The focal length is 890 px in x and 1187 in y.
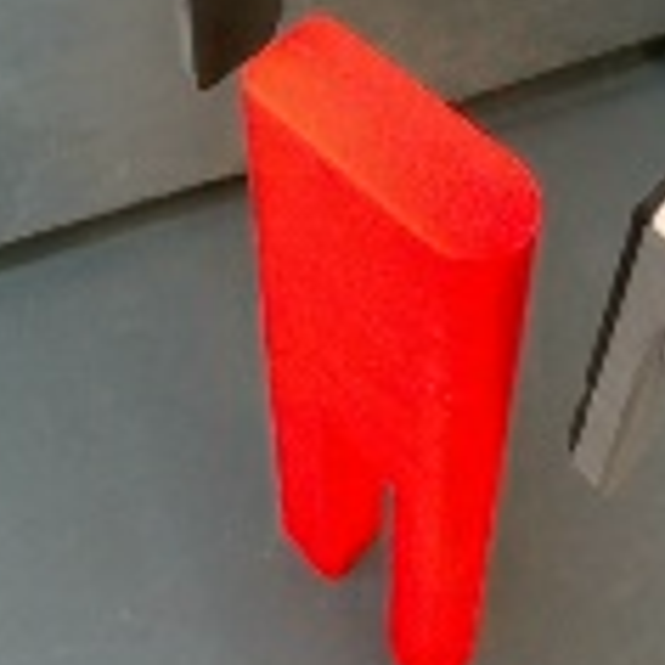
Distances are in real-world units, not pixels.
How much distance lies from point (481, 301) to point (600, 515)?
0.11 metres

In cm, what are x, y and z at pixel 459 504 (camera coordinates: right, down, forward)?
(2.2, 2.3, 15.5)

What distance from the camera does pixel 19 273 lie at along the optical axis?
0.876ft

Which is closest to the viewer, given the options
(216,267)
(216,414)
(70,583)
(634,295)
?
(634,295)

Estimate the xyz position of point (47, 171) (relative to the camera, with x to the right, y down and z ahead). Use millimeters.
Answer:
(-84, -35, 264)

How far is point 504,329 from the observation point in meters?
0.13

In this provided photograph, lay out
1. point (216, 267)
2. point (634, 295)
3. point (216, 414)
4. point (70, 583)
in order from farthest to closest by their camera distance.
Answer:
point (216, 267), point (216, 414), point (70, 583), point (634, 295)

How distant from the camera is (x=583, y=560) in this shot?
212 millimetres

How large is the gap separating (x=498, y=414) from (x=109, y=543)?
0.12 metres

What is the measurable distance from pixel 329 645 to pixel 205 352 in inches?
3.02

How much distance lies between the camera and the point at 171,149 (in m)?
0.27

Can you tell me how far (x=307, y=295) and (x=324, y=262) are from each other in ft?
0.03

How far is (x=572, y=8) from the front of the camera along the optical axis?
298 mm

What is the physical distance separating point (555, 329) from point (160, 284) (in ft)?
0.38

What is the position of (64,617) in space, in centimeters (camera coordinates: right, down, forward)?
(-6.3, 5.1, 20.7)

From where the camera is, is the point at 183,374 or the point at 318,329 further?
the point at 183,374

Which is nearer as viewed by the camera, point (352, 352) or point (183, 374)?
point (352, 352)

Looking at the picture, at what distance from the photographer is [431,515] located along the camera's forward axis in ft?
0.52

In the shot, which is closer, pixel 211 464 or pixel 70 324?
pixel 211 464

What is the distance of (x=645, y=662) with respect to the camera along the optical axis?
198mm

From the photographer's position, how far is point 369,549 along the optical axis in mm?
214

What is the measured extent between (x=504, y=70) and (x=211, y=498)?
151 mm

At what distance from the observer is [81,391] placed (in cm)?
24.2
